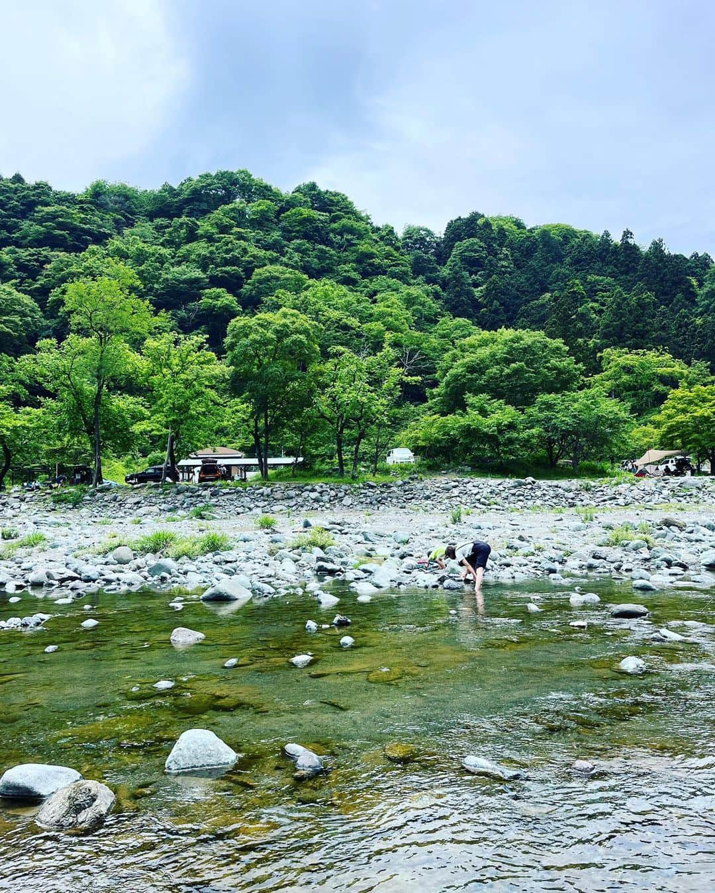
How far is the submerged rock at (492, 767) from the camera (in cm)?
344.9
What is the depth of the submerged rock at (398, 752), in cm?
376.4
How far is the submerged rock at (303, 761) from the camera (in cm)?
359.4
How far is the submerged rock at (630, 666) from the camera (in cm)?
533.2
